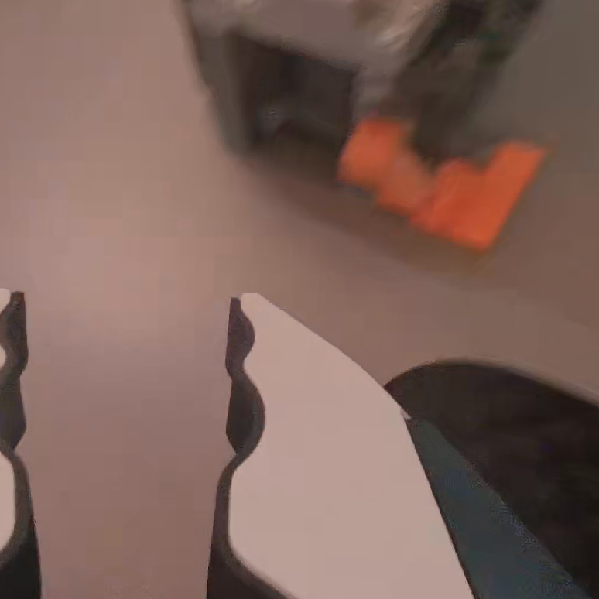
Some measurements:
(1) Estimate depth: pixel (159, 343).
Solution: About 27.6 cm from the camera.
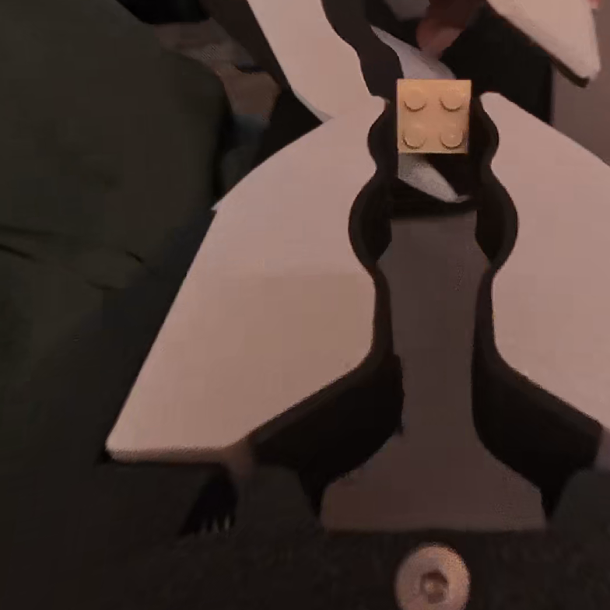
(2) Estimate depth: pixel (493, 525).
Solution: About 27.3 cm from the camera.
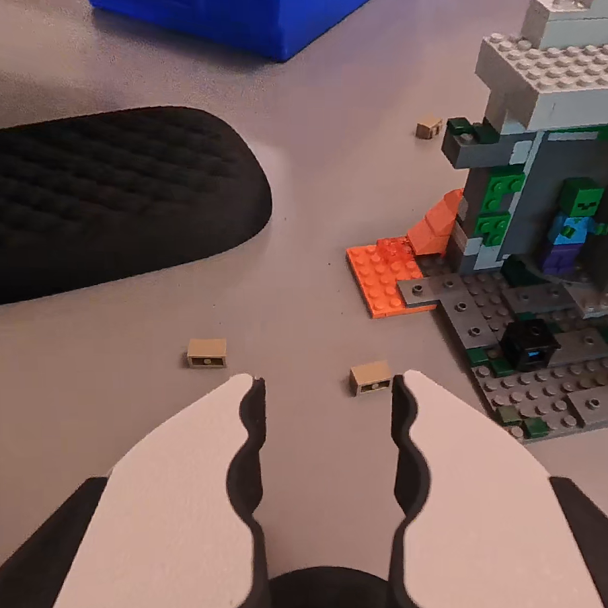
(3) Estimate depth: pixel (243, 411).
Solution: About 11.0 cm from the camera.
